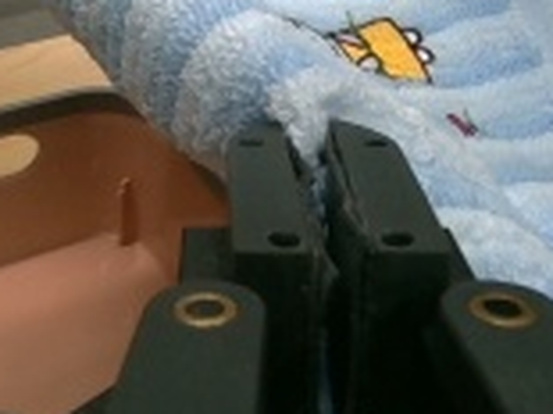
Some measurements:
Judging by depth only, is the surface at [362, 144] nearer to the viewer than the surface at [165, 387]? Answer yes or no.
no

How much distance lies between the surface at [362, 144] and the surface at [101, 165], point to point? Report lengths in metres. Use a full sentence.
Between the surface at [362, 144] and the surface at [101, 165], the distance is 0.279 meters.

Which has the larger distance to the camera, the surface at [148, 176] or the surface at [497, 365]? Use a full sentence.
In this photo, of the surface at [148, 176] and the surface at [497, 365], the more distant one is the surface at [148, 176].

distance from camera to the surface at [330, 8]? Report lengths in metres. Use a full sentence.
The estimated depth of the surface at [330, 8] from the camera is 0.190 meters.

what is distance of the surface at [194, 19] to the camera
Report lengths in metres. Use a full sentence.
Judging by eye, the surface at [194, 19] is 0.129 meters from the camera.

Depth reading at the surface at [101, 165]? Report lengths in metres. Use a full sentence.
The camera is separated from the surface at [101, 165] by 0.366 meters.

